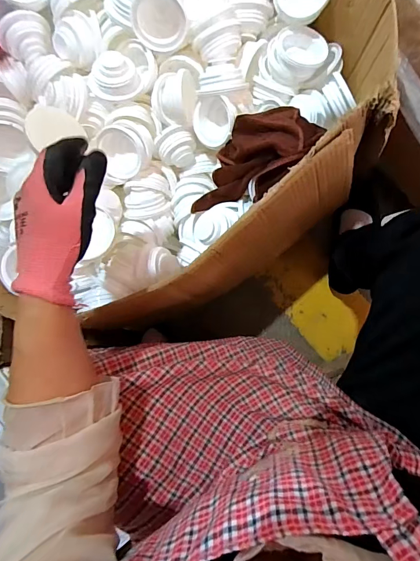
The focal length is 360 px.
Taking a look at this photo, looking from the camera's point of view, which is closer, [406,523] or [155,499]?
[406,523]

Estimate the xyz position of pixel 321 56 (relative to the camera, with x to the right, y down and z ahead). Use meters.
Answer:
(0.157, -0.317, 0.490)

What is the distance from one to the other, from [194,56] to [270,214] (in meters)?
0.27

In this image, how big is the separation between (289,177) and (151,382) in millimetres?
286

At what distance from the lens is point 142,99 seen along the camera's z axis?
533mm

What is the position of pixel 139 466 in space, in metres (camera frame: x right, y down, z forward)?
(-0.078, 0.205, 0.408)

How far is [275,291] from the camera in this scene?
0.80 metres

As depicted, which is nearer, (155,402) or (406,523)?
(406,523)

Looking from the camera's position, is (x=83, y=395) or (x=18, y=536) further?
(x=83, y=395)

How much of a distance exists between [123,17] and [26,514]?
58.0cm

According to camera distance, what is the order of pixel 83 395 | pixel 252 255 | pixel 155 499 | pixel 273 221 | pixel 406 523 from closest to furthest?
pixel 406 523
pixel 83 395
pixel 155 499
pixel 273 221
pixel 252 255

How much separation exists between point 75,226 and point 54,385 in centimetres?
13.9

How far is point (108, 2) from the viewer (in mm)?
486

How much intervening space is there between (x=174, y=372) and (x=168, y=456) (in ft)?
0.31

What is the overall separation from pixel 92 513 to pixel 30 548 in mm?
58

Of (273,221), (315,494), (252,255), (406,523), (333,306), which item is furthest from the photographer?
(333,306)

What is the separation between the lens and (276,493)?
25.9cm

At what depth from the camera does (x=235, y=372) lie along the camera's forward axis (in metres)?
0.45

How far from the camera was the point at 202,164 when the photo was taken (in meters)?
0.57

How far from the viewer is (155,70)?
0.51 metres

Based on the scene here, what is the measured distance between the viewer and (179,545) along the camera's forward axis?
25.9cm

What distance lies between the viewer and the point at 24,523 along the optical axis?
0.29m

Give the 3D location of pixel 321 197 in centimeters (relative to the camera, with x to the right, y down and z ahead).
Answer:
(15.8, -11.8, 49.8)
